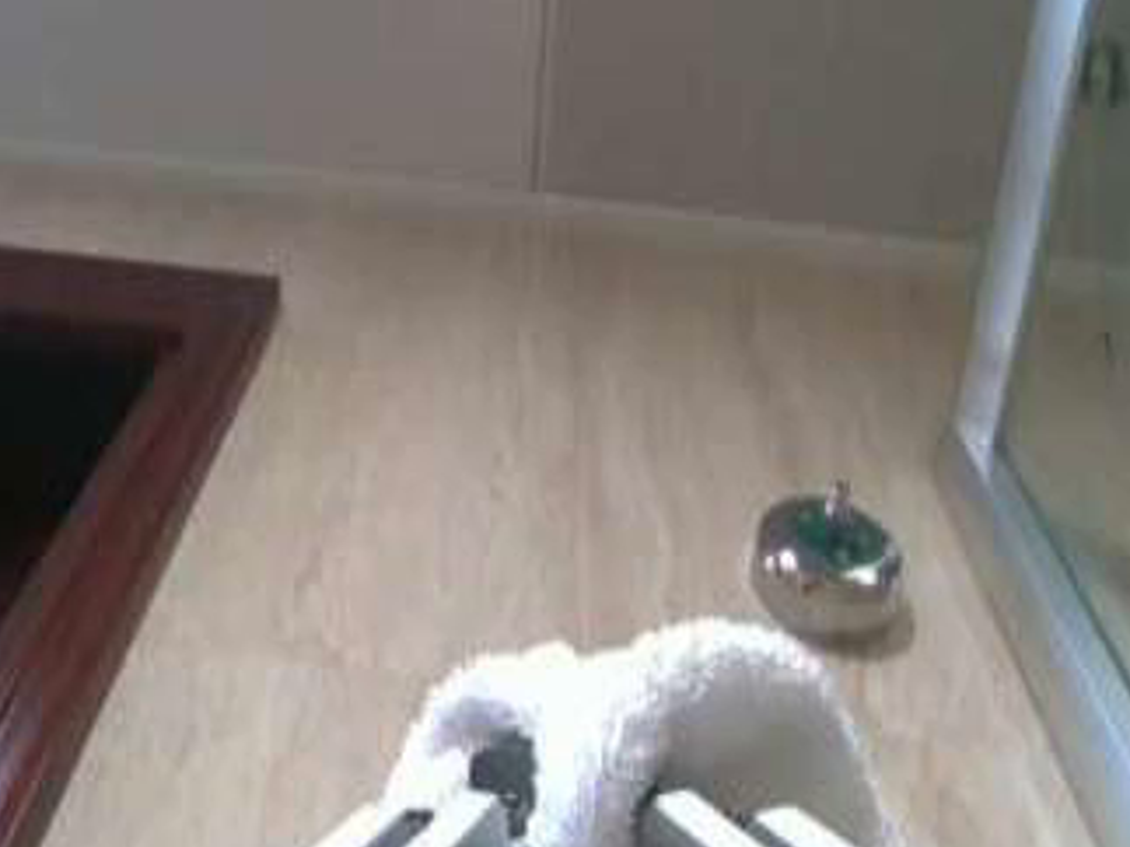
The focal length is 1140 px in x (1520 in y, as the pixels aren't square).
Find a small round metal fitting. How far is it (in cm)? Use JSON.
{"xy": [823, 565], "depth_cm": 67.2}
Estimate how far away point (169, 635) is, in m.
0.626
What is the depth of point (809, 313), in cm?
101.0
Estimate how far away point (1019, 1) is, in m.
1.026
